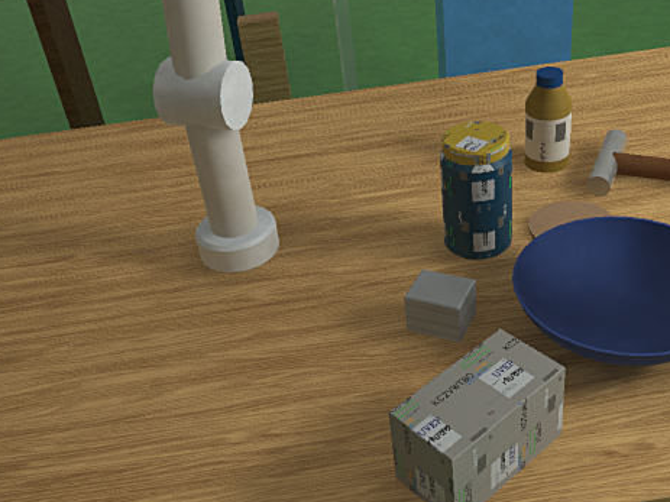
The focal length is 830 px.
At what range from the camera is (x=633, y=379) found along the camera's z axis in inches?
27.24

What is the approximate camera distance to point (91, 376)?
77.9 centimetres

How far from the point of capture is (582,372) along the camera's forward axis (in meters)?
0.706

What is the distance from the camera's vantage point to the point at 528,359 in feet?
2.042

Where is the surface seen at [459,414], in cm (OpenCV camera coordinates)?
(8.8, 11.6, 58.8)

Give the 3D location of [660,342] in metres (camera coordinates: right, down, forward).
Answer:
(0.285, 0.080, 0.717)

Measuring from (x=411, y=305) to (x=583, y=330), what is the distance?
156mm

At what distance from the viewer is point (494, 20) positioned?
2114 mm

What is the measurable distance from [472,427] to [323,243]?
369mm

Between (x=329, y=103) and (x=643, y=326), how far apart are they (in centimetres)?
59.4

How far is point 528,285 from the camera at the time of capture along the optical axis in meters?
0.762

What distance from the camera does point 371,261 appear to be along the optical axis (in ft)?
2.851

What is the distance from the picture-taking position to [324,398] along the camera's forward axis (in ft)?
2.362

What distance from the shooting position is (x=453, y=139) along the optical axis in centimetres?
79.6

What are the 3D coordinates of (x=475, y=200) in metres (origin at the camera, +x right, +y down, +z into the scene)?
(0.136, -0.049, 0.798)
